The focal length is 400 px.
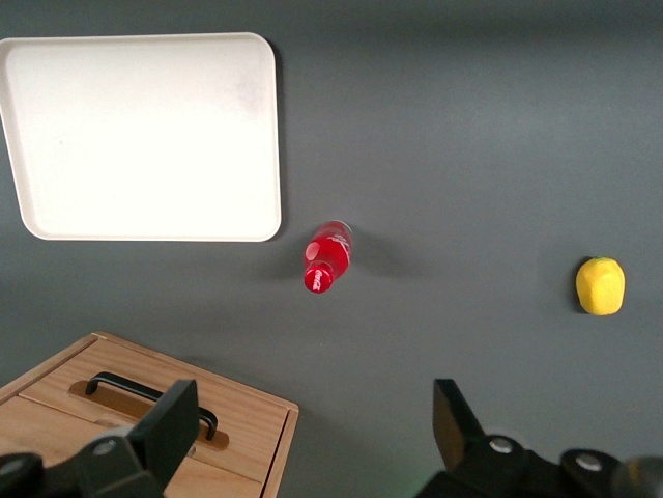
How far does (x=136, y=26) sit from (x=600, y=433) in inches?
34.67

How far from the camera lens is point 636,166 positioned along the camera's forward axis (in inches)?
20.21

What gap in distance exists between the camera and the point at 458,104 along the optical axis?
0.509m

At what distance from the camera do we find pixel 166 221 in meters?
0.569

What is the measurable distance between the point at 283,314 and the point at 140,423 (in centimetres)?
48.5

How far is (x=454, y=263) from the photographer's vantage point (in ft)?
1.831

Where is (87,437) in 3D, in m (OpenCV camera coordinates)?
(-0.273, 0.206, 0.433)

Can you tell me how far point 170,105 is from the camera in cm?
53.1

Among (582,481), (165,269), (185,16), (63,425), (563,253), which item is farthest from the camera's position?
(165,269)

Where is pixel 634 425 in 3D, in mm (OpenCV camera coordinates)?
(454, 269, 602)

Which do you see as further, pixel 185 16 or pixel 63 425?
pixel 185 16

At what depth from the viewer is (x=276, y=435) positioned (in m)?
0.543

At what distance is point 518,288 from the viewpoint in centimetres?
56.1

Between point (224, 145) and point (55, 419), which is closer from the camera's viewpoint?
point (55, 419)

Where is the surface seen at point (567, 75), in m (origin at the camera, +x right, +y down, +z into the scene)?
(0.288, -0.217, 0.493)

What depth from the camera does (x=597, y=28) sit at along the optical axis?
18.85 inches

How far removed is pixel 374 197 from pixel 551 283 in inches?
10.91

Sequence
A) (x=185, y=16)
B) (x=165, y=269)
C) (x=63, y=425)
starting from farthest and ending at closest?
(x=165, y=269) > (x=185, y=16) > (x=63, y=425)

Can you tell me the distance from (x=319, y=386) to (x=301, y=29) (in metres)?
0.502

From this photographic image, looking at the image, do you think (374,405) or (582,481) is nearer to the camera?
(582,481)

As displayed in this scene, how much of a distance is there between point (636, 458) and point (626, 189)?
419mm

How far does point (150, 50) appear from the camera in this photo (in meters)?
0.515

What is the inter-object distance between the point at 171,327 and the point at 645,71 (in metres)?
0.728
